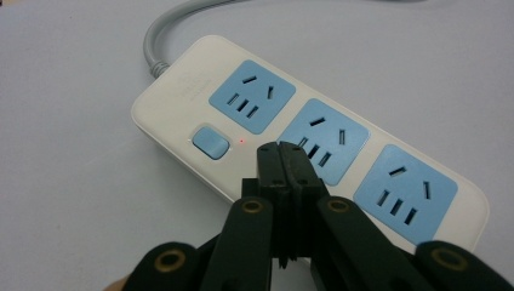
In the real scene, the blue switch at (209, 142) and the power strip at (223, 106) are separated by 2.1 cm, point to point.
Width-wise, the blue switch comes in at 1.1 cm.
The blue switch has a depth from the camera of 12.7 cm.
